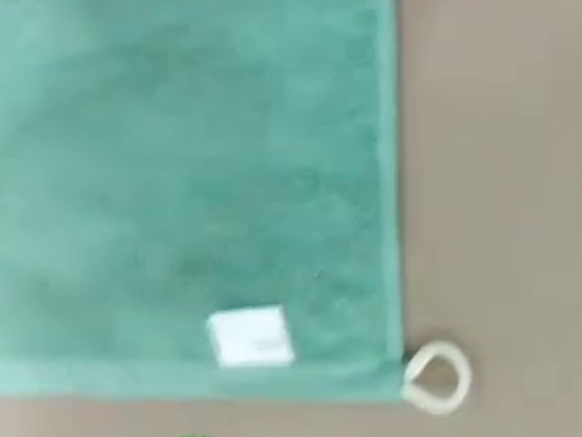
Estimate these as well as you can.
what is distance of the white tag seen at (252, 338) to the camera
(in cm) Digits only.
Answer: 32.0
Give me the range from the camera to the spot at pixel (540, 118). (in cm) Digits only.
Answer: 27.5
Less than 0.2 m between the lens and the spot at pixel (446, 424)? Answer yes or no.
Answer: No.
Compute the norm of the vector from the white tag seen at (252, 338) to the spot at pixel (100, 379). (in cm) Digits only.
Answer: 8.5
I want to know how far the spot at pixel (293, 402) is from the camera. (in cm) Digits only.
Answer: 32.4
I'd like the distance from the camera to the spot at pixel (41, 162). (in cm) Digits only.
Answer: 32.2
